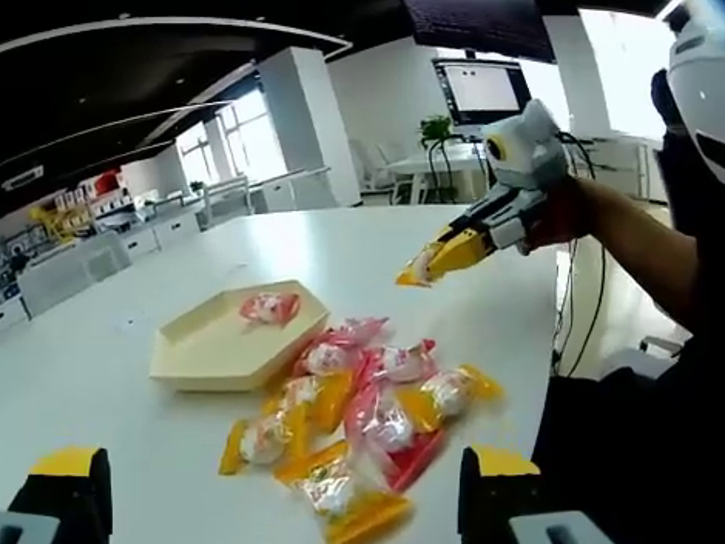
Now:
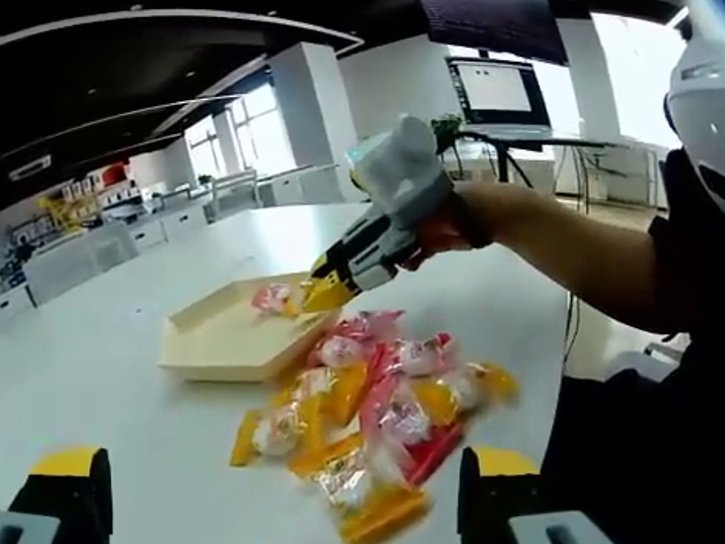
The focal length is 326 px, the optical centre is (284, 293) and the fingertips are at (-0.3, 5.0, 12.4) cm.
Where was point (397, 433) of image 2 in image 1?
[380, 441]
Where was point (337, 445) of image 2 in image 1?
[322, 453]
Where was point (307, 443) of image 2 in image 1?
[293, 451]
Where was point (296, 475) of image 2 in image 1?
[282, 483]
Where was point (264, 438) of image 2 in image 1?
[251, 447]
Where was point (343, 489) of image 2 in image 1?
[326, 496]
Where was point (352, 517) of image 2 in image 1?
[336, 523]
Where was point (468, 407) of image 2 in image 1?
[451, 414]
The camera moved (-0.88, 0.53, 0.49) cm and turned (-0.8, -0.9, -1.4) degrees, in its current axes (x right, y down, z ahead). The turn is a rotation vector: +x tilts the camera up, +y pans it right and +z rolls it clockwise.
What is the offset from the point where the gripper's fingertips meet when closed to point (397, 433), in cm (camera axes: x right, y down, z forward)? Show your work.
Match in image 1: (380, 441)
Lens distortion: too large to triangulate
Estimated depth ~ 17.8 cm
Right of the camera ~ 6.9 cm
Down from the camera ~ 8.6 cm
From the fingertips = (right, down, depth) - fingertips = (6.9, 8.6, 17.8) - (-0.3, 5.0, 12.4) = (7.2, 3.6, 5.4) cm
Between the fingers? no
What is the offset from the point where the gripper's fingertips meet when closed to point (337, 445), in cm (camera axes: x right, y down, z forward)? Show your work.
Match in image 1: (322, 453)
Lens distortion: too large to triangulate
Estimated depth ~ 18.6 cm
Right of the camera ~ 3.3 cm
Down from the camera ~ 9.5 cm
From the fingertips = (right, down, depth) - fingertips = (3.3, 9.5, 18.6) - (-0.3, 5.0, 12.4) = (3.6, 4.5, 6.2) cm
Between the fingers? no
